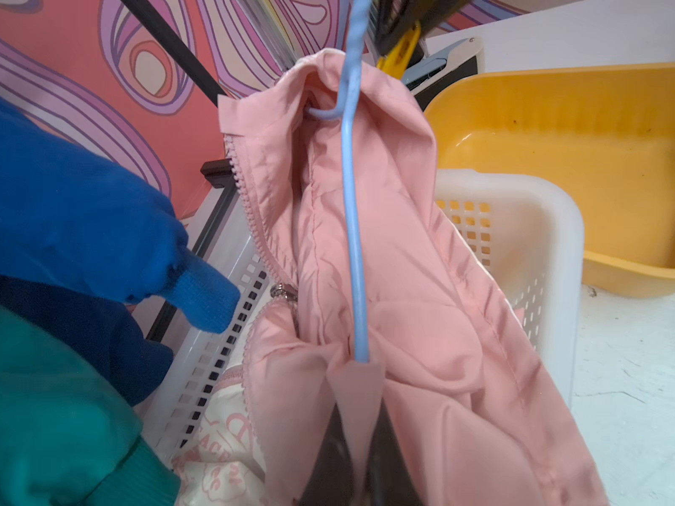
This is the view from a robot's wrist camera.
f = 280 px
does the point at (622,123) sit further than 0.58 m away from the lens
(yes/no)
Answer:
No
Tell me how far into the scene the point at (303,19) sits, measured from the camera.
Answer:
0.604 m
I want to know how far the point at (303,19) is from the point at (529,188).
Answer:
0.645 m
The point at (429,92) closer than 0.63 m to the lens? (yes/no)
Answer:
Yes
